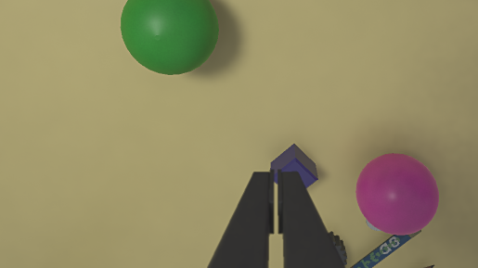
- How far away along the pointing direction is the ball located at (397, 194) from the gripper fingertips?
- 10.7 centimeters
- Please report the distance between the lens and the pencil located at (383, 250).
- 31.8 centimeters
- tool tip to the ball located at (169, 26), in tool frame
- Left 5.6 centimeters / up 2.7 centimeters / forward 10.6 centimeters
